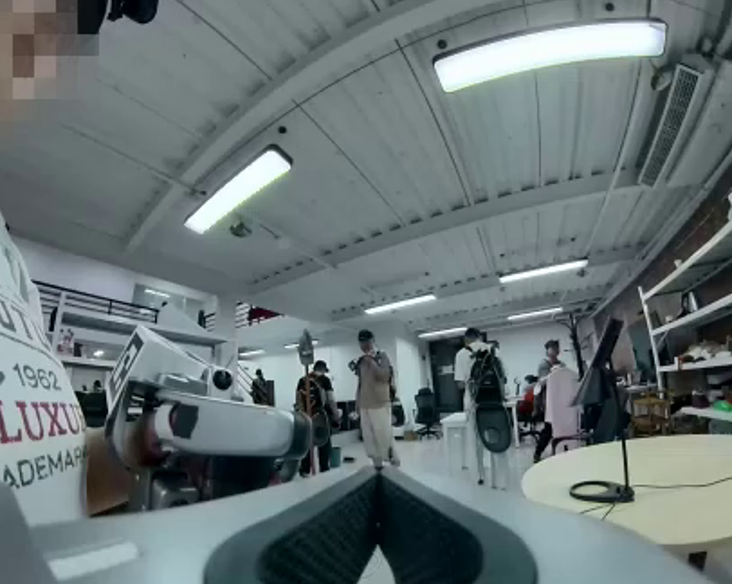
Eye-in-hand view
* **less depth (the spot at (273, 220) vs the spot at (485, 118)):** The spot at (485, 118)
* **the spot at (282, 341) depth:** 5.99 metres
* **far object the spot at (334, 109) vs the spot at (401, 305):** The spot at (401, 305)
* **the spot at (592, 228) camera range:** 2.82 metres
* **the spot at (148, 238) camera range:** 2.67 metres
* **the spot at (401, 305) to the spot at (334, 109) dist:** 2.96 metres
